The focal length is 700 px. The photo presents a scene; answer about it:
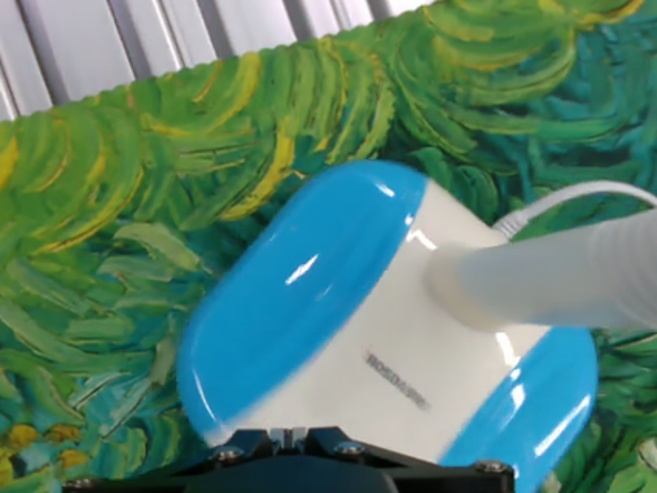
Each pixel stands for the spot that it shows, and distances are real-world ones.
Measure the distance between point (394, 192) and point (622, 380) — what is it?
151mm

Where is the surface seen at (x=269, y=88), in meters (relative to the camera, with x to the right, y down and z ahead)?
(-0.028, -0.076, 0.336)

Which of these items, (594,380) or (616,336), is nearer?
(594,380)

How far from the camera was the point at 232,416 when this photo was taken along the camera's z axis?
29.5 centimetres

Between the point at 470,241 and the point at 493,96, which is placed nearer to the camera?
the point at 470,241

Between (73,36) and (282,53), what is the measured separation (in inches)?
3.85

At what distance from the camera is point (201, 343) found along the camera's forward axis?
29.7 centimetres

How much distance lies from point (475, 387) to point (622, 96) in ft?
0.555

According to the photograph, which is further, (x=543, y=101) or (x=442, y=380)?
(x=543, y=101)

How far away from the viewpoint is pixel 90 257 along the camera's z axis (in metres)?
0.316

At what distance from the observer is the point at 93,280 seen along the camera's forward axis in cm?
31.5

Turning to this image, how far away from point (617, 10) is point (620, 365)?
180mm

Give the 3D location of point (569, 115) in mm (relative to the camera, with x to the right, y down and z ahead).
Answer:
(121, -66, 361)

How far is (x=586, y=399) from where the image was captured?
1.087ft

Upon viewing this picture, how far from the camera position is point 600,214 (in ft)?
1.177

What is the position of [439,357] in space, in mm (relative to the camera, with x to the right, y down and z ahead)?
(50, 50, 314)

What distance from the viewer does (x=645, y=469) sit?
1.158 feet

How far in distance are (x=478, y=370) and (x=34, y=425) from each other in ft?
0.659

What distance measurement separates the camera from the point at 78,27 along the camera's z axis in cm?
32.4

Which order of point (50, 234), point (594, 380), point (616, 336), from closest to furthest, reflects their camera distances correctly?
point (50, 234) < point (594, 380) < point (616, 336)

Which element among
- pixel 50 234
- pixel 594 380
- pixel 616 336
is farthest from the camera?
pixel 616 336

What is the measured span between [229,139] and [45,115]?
0.278ft

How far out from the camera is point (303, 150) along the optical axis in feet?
1.104
